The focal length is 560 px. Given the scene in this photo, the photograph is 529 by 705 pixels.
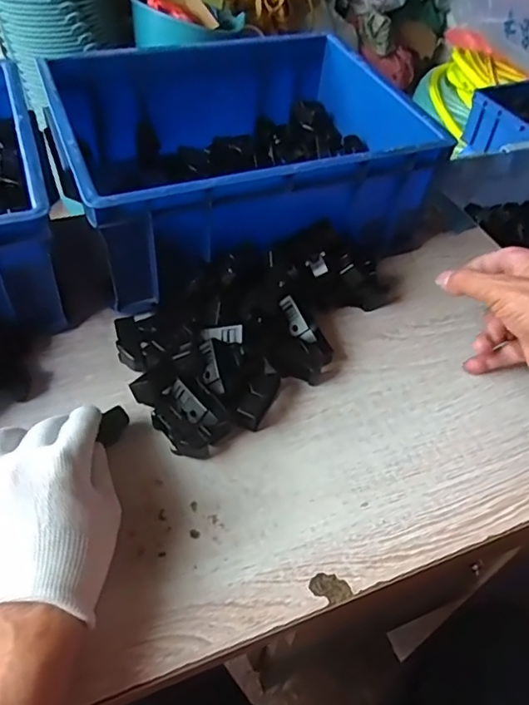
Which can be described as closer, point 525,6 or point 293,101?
point 293,101

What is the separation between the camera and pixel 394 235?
577 millimetres

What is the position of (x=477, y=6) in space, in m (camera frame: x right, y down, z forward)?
(0.602, -0.978, 1.593)

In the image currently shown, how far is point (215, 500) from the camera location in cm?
40.9

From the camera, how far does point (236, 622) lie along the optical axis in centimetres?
35.7

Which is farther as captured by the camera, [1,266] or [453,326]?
[453,326]

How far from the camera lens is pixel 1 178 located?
517 mm

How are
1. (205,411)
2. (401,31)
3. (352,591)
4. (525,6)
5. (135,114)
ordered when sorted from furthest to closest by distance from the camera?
(401,31), (525,6), (135,114), (205,411), (352,591)

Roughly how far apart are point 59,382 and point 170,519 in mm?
158

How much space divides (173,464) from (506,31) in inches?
61.53

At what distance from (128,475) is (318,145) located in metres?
0.437

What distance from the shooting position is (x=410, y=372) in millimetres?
499

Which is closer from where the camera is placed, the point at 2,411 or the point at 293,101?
the point at 2,411

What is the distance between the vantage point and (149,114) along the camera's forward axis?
63.3 centimetres

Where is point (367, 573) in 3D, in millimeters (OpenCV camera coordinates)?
(70, 150, 383)

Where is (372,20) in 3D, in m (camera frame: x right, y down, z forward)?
(0.428, -1.320, 2.242)

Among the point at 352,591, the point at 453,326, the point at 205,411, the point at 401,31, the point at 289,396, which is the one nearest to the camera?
the point at 352,591

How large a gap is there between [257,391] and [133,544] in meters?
0.148

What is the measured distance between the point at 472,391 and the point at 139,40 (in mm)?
1332

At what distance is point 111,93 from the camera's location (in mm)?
609

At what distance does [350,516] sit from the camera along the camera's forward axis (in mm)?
409

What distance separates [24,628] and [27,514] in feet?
0.203

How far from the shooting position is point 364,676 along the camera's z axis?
3.287ft
